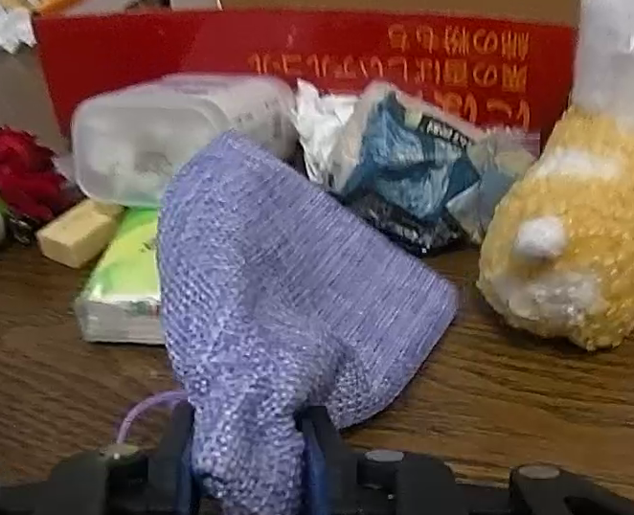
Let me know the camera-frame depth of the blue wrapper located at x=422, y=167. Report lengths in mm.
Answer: I'd say 255 millimeters.
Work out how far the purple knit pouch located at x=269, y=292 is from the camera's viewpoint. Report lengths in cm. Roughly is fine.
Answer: About 16 centimeters.
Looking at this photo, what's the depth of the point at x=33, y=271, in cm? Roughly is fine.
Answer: 27 centimeters.
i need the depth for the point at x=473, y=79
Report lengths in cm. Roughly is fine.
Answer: Depth: 29 centimeters.
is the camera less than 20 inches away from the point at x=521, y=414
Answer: yes
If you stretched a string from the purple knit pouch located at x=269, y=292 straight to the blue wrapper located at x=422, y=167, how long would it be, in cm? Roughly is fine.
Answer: Close to 11 centimeters.
